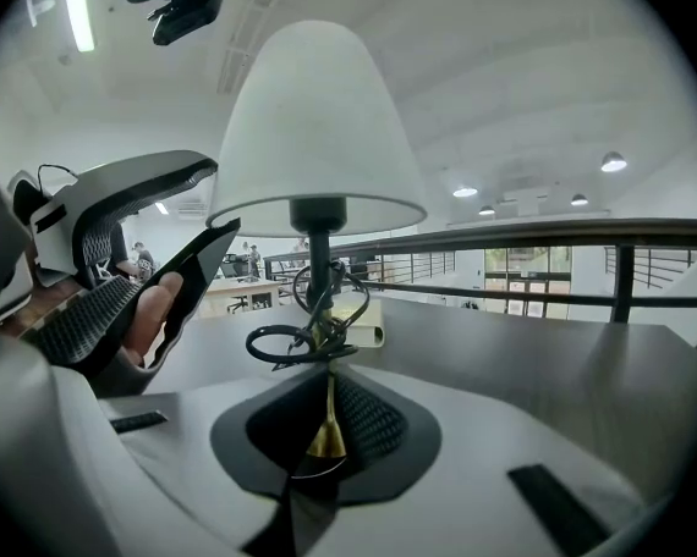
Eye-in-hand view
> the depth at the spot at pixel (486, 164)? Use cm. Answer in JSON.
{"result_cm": 349.8}
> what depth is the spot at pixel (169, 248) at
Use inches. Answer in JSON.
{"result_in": 174.4}
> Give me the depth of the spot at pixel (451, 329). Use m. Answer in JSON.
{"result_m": 0.411}
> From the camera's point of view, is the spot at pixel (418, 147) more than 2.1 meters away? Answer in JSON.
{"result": true}
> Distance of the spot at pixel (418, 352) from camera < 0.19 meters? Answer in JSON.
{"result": false}
